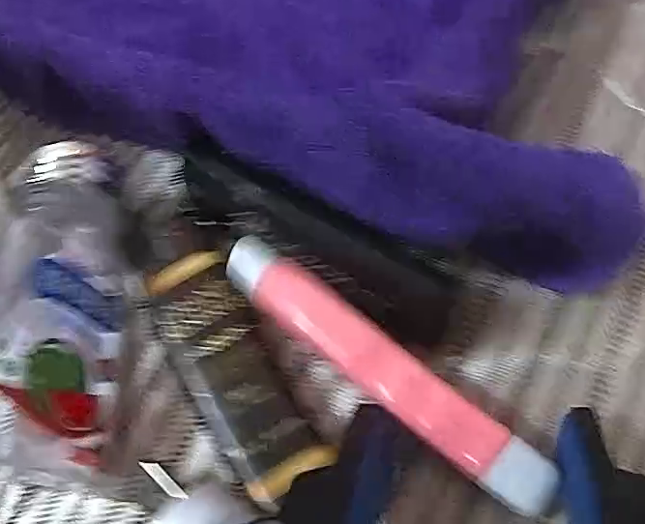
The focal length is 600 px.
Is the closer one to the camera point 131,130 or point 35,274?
point 35,274

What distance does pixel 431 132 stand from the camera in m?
0.112

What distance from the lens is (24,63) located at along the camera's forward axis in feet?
0.537

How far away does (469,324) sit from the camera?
135 mm

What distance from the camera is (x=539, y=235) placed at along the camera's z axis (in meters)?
0.114

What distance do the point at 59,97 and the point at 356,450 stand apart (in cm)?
14.1

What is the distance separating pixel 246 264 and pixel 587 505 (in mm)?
90

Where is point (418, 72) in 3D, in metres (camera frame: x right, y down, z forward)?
(0.021, -0.044, 0.132)

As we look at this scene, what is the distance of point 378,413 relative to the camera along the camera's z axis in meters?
0.115

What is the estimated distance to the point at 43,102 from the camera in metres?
0.179

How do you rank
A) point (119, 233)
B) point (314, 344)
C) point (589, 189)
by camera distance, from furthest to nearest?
point (119, 233) > point (314, 344) > point (589, 189)

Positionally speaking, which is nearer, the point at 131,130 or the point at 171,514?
the point at 171,514

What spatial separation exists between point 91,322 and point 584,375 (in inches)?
4.47

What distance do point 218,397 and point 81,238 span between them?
0.163 feet

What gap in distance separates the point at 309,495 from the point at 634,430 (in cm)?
7.8

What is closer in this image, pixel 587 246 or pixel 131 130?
pixel 587 246

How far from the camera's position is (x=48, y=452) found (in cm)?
10.9

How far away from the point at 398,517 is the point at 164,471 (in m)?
0.055

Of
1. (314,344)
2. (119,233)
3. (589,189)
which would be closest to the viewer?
(589,189)

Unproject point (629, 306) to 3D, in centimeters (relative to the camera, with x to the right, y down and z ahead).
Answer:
(7.4, 1.1, 13.1)

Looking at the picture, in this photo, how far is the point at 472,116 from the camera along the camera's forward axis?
122 mm

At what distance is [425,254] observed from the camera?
0.138 m

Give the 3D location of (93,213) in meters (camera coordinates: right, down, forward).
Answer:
(-0.058, -0.012, 0.140)
